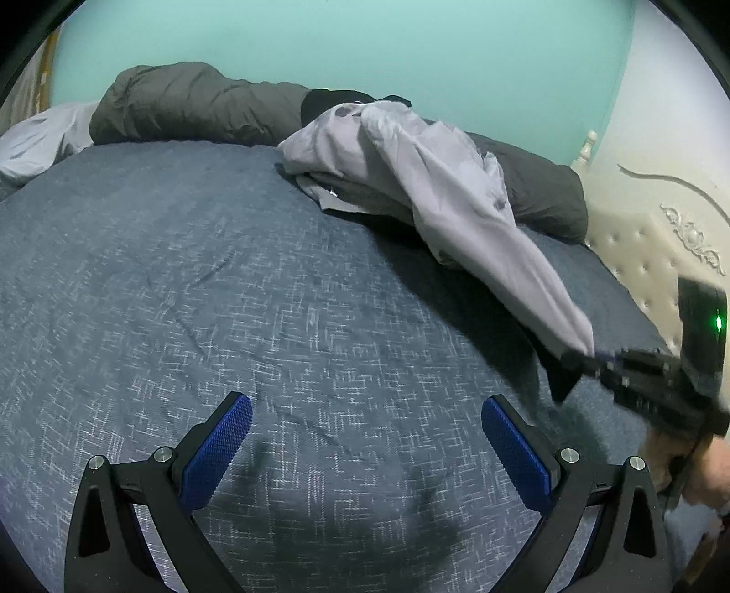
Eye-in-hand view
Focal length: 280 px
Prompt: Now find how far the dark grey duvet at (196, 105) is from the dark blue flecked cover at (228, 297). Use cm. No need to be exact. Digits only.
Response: 63

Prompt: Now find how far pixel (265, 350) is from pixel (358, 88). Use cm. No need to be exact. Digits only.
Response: 99

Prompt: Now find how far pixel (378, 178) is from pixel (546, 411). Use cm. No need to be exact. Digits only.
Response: 37

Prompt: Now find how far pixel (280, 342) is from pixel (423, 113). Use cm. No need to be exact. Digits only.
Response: 103

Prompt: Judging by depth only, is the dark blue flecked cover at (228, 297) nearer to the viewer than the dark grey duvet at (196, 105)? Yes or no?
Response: Yes.

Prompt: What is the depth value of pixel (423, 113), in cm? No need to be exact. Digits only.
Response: 85

